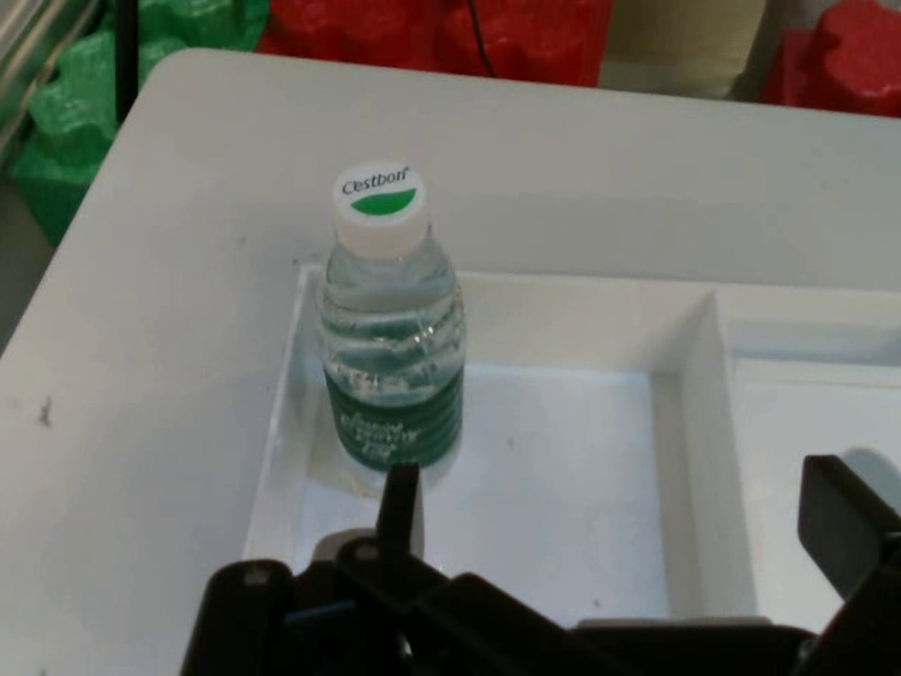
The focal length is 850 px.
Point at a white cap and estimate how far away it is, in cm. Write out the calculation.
Position in the image: (383, 217)
Opposite edges: (375, 161), (386, 259)
Span in pixels = √((386 − 375)² + (259 − 161)²) = 99 px
Physical span ≈ 3.4 cm
Distance = focal length × physical span / span in pixels = 850 × 3.4 / 99 = 29.2 cm
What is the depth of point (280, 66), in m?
0.60
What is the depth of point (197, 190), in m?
0.54
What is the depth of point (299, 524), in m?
0.41
